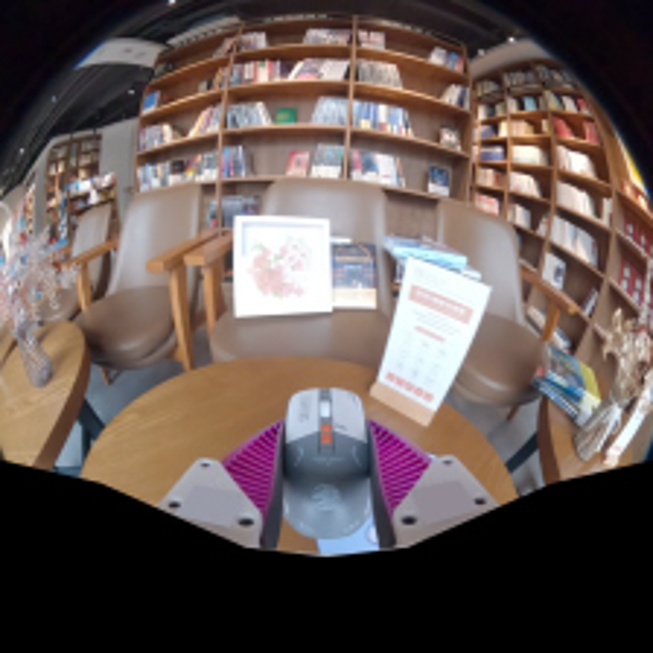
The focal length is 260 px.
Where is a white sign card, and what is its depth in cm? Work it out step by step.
Pixel: (281, 266)
Opposite edges: (234, 266), (330, 266)
Size in the image = 330 - 234 = 96 px
True size: about 28.5 cm
Depth = focal length * true size / size in the image = 260 * 28.5 / 96 = 77.2 cm
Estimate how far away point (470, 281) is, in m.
0.238
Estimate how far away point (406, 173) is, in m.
1.621
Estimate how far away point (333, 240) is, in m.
0.816
